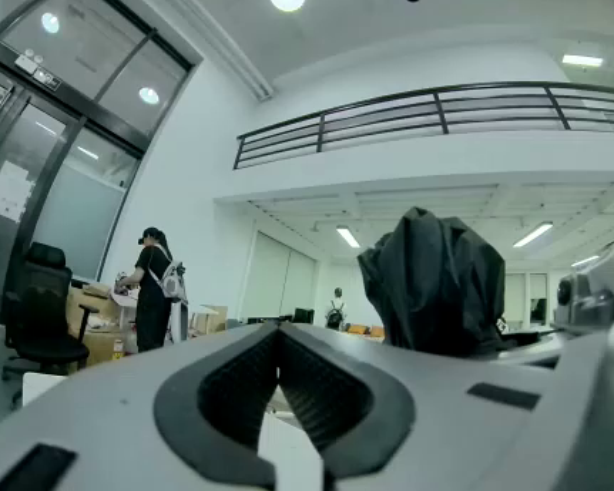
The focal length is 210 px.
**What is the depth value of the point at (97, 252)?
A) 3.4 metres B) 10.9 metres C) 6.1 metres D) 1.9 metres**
D

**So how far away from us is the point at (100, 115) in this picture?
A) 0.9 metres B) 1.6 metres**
B

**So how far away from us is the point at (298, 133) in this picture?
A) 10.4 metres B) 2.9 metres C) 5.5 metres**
B

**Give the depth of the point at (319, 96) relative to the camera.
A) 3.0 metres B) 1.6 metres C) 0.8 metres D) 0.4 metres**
A

